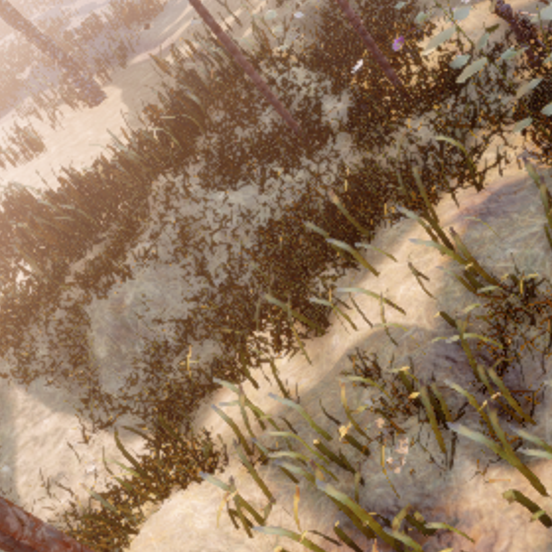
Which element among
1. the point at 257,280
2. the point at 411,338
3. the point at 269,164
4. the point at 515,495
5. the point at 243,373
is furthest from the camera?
the point at 269,164

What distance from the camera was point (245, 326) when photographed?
34.0 feet

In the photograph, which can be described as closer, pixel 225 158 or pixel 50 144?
pixel 225 158

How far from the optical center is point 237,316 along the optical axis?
10.8 meters

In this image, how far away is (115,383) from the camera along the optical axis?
37.5 ft

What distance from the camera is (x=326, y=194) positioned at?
11.4 m

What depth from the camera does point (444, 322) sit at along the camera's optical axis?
7.82m

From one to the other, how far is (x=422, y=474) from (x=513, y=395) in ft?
4.08

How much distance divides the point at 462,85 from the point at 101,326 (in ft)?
25.3

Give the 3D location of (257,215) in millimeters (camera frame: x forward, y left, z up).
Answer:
(12208, 417, 1181)

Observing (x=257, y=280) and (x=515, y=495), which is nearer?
(x=515, y=495)

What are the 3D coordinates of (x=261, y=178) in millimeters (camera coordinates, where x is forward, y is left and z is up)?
(12261, 341, 1916)

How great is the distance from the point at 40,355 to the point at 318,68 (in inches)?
339

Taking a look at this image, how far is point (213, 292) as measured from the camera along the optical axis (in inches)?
463

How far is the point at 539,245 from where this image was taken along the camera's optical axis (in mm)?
7536

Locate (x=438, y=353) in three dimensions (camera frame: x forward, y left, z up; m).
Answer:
(7.60, -1.86, -0.90)

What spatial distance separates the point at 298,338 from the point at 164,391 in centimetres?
289

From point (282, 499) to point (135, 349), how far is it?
523cm

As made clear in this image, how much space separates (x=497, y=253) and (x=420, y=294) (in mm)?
1061

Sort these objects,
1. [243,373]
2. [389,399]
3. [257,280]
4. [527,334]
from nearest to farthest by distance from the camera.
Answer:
[527,334] → [389,399] → [243,373] → [257,280]

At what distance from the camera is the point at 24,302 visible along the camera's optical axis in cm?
1286

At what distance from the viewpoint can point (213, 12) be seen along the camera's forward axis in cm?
2357

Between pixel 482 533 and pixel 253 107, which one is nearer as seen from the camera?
pixel 482 533
